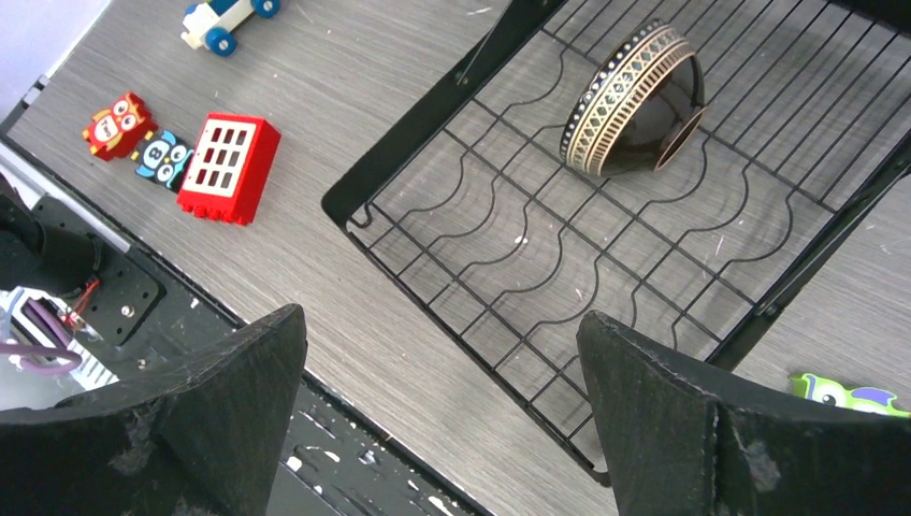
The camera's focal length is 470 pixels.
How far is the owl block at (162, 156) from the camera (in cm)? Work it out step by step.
True span: about 5.2 cm
Edges: (151, 181), (173, 134)
Span in pixels = sqrt((173 - 151)^2 + (181 - 134)^2) = 52 px
Distance from the camera = focal length * true span / span in pixels = 470 * 5.2 / 52 = 47.0 cm
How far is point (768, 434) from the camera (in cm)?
6.2
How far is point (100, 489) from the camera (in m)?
0.062
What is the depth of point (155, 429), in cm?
7.3
